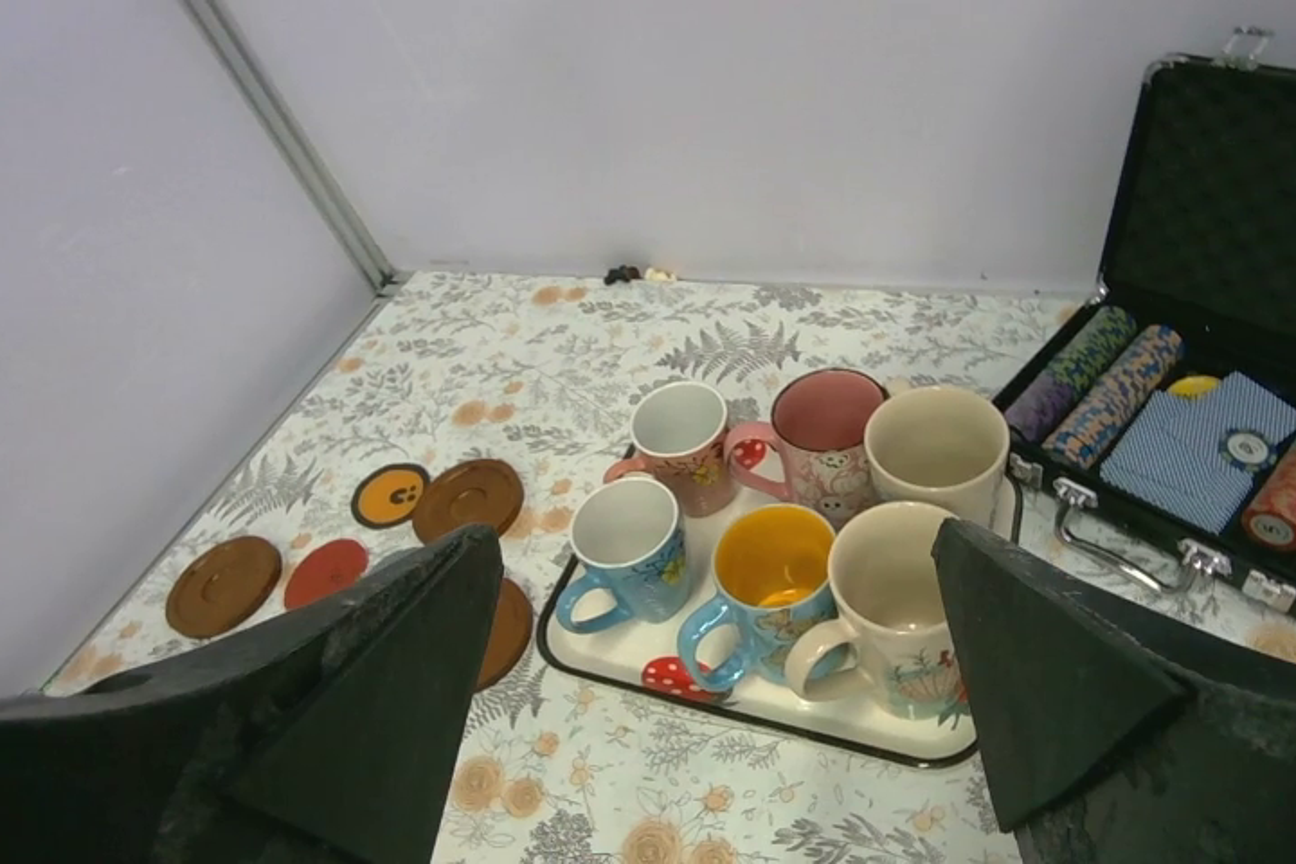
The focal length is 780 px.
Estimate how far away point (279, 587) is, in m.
0.742
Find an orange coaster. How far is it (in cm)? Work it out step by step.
Pixel: (330, 562)
Opposite edges: (285, 590), (363, 551)
Size in pixels = √((363 − 285)² + (590 − 551)²) = 87 px
Actual size ≈ 8.1 cm
Depth = focal length × actual size / size in pixels = 780 × 8.1 / 87 = 72.6 cm
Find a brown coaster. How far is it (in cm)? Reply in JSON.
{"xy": [224, 585], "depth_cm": 75.1}
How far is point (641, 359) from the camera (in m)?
0.856
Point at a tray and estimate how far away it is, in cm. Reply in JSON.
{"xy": [605, 657], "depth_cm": 61.4}
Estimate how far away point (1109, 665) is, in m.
0.083
